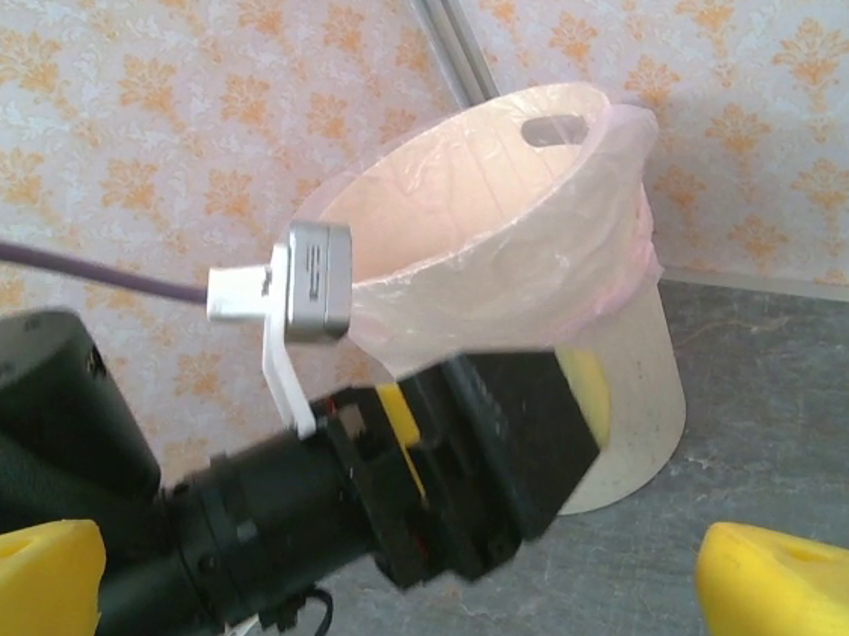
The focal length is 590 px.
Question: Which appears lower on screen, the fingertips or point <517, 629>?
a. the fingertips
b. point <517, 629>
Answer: b.

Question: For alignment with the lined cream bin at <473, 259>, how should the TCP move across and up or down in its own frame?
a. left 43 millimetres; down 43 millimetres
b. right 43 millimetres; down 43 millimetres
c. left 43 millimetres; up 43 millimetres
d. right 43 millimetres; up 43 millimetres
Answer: b.

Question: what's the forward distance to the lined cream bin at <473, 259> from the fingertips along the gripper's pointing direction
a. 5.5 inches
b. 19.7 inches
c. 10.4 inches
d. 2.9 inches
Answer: c.

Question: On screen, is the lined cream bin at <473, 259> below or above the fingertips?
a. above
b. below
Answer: a.

